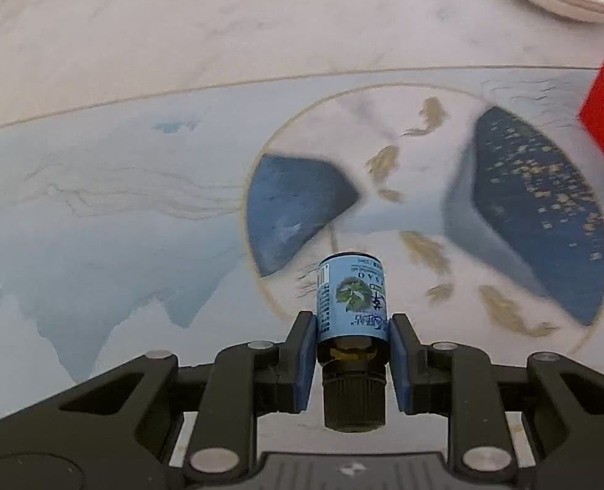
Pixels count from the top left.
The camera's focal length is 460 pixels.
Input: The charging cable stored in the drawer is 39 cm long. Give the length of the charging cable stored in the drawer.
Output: The charging cable is 39 cm long.
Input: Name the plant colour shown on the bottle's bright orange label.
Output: The label is light blue; the plant is green.
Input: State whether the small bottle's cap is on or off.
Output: The cap is on.
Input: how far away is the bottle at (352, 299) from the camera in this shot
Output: 14.8 centimeters
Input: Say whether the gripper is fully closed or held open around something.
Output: Held open around a bottle.
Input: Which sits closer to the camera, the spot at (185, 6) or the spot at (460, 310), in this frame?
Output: the spot at (460, 310)
